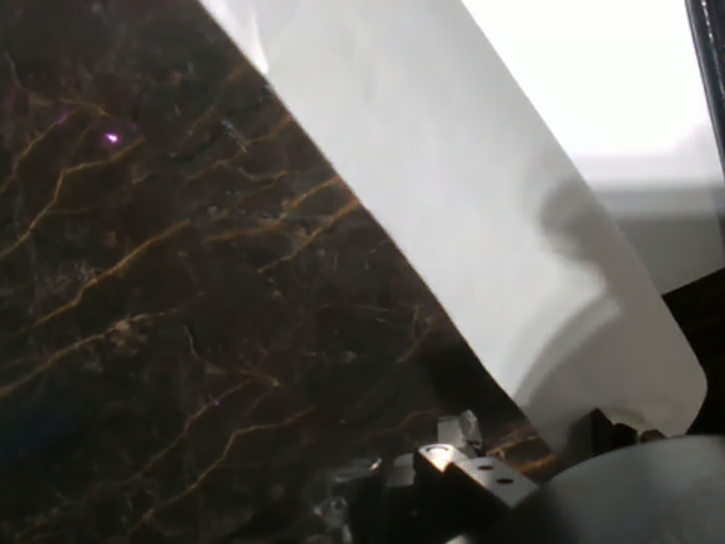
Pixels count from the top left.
Quick one: depth of pixel (x=316, y=207) in mm? Leave out the unit.
310

What's the depth to pixel (x=237, y=287) in mm? Leave out the unit.
327

Is it more than 800 mm from the camera to pixel (x=308, y=333)?
No

depth of pixel (x=647, y=85)
Give it in mm. Leave out the unit.
266

